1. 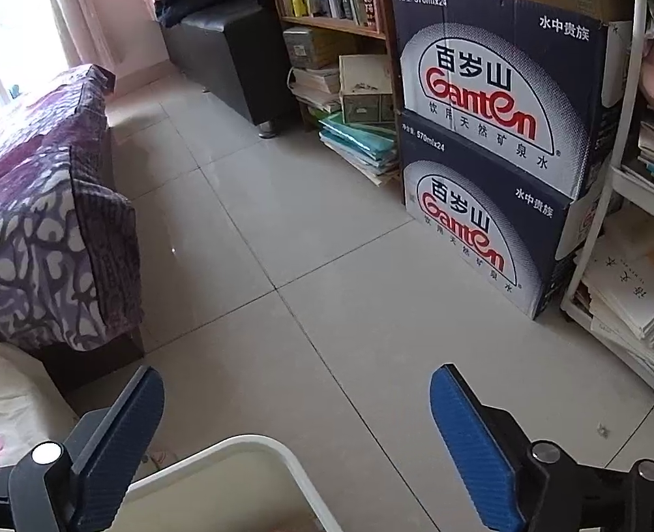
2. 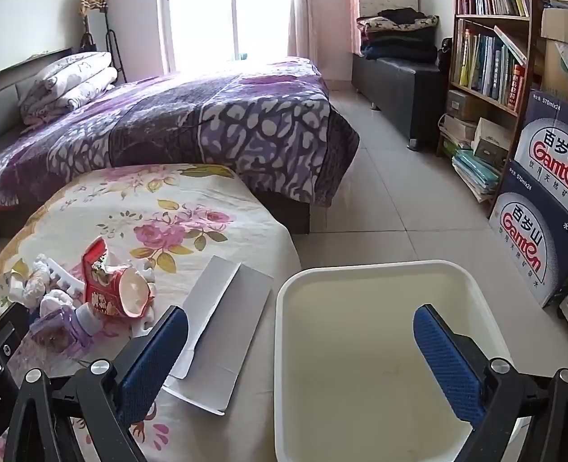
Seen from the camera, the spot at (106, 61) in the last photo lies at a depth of 149 cm.
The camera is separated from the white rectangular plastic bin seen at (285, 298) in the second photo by 27 cm.
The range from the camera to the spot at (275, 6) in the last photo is 190 cm.
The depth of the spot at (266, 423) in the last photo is 18 cm.
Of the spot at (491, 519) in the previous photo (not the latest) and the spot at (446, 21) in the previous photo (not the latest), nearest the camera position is the spot at (491, 519) in the previous photo (not the latest).
